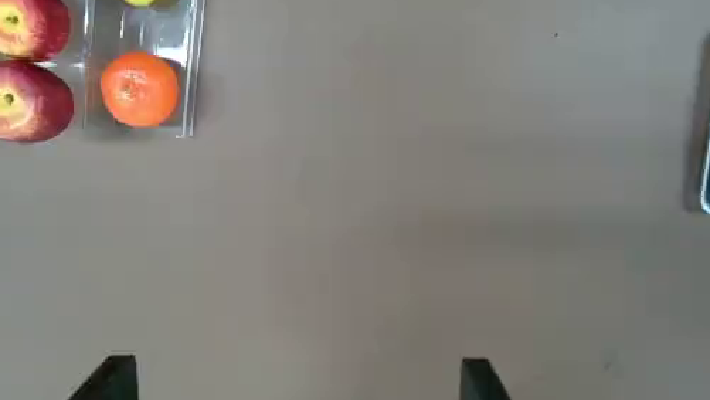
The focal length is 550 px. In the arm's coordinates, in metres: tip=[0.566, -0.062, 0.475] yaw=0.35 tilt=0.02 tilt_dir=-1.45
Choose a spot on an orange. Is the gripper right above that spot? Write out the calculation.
Orange: at (141, 91)
Spot straight below the gripper: (333, 169)
Gap right in the image ~ -0.184 m
Gap up in the image ~ 0.087 m
Image right, in the arm's axes = (cos(yaw), sin(yaw)) = (cos(0.35), sin(0.35)) = (0.939, 0.343)
Image up, in the arm's axes = (-sin(yaw), cos(yaw)) = (-0.343, 0.939)
Move = gap right * image right + gap up * image up = -0.184 * (0.939, 0.343) + 0.087 * (-0.343, 0.939) = (-0.203, 0.019) m
New position = tip + move = (0.566, -0.062) + (-0.203, 0.019) = (0.363, -0.043) m
Distance to move = sqrt((-0.203)**2 + 0.019**2) = 0.204 m
Lined up (within 0.02 m)? 0.204 >= 0.02, so no
